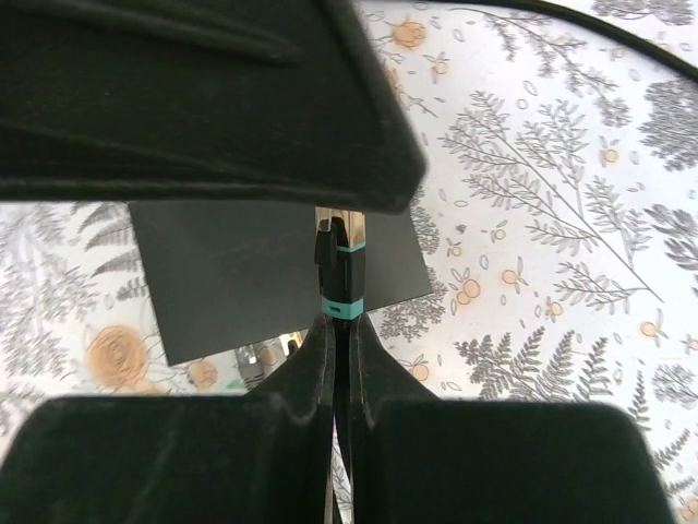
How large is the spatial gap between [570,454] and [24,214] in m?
0.344

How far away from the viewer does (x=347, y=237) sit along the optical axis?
4.58 inches

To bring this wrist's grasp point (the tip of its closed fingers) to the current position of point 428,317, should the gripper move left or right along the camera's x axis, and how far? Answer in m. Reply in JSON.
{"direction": "right", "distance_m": 0.050}

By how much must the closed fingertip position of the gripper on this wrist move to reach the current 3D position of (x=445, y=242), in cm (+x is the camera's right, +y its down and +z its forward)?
(6.0, -3.4, 11.5)

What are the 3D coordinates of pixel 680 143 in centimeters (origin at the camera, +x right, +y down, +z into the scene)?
(20.1, -7.5, 25.7)

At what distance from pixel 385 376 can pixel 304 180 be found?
0.043 meters

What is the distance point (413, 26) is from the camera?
27.0cm

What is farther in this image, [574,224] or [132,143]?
[574,224]

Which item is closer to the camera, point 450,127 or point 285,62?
point 285,62

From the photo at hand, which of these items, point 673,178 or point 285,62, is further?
point 673,178

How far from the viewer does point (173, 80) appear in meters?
0.060

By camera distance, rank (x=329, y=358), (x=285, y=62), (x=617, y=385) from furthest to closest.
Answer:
(x=617, y=385)
(x=329, y=358)
(x=285, y=62)

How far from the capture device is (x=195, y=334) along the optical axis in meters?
0.246

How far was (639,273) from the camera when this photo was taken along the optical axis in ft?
0.840

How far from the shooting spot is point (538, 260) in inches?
10.24

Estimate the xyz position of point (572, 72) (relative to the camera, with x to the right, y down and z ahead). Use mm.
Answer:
(138, -120, 263)

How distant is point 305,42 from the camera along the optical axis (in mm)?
61

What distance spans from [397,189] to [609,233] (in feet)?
0.758

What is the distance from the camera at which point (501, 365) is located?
0.259 meters

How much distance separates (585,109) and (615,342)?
143mm

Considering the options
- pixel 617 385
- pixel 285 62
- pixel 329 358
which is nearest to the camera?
pixel 285 62

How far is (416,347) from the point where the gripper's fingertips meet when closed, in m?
0.125

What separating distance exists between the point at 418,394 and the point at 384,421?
1.74 inches

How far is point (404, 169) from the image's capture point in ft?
0.259

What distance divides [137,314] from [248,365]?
7.9 cm

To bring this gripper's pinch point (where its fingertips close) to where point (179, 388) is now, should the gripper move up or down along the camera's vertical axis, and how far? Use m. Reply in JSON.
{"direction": "down", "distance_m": 0.058}

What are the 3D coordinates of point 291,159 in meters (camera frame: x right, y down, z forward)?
(-0.010, -0.018, 0.072)
